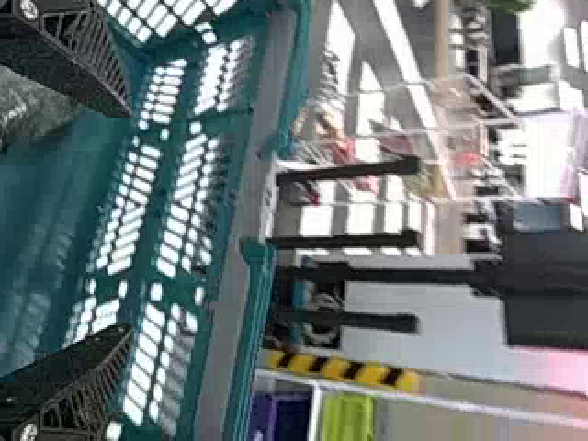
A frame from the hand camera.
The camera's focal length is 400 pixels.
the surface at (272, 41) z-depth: 39.7 centimetres
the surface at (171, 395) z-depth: 32.2 centimetres
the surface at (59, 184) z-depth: 42.1 centimetres
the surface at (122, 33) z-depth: 46.7 centimetres
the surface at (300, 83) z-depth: 38.4 centimetres
